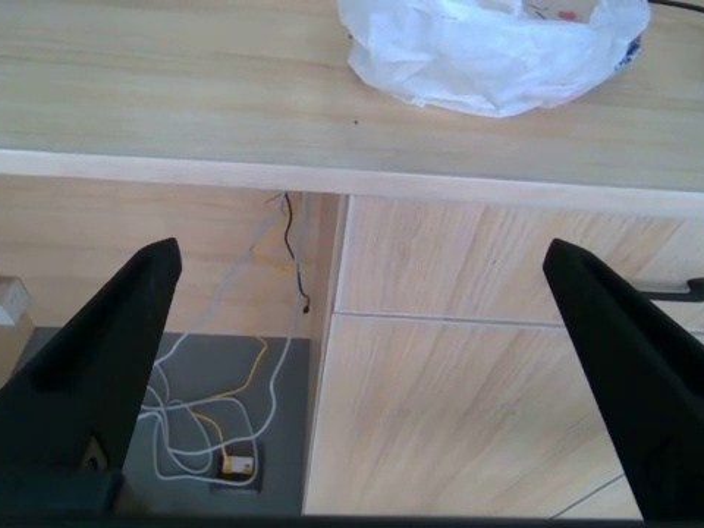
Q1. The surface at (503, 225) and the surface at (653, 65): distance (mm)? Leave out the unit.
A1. 214

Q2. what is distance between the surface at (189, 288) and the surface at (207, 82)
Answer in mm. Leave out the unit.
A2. 850

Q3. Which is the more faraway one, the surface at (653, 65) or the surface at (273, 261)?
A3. surface at (273, 261)

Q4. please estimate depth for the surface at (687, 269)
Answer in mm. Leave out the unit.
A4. 361

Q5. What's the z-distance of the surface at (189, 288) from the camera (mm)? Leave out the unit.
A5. 1108

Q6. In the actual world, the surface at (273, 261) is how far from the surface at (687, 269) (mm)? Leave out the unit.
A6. 776

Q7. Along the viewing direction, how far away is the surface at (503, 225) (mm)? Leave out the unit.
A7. 331

